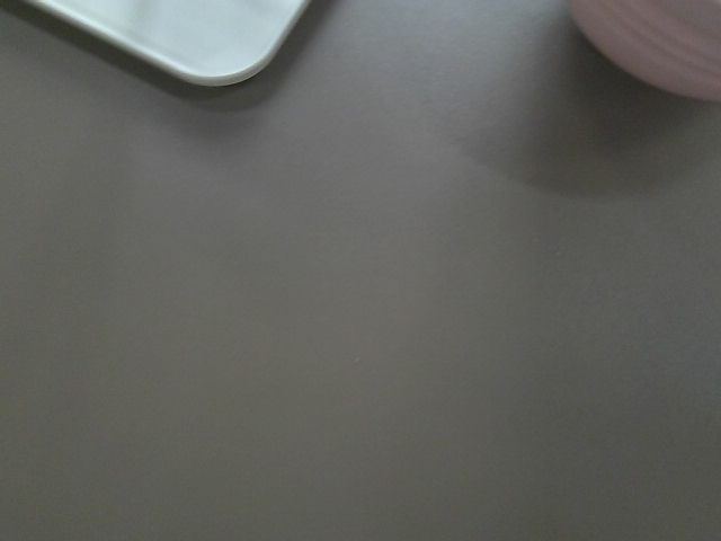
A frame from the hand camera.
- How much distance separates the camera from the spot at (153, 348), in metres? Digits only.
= 0.219
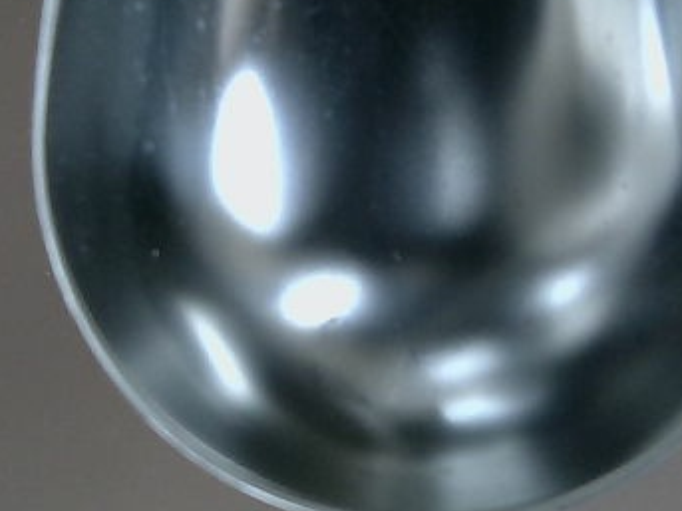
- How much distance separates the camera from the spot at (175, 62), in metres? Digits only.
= 0.130
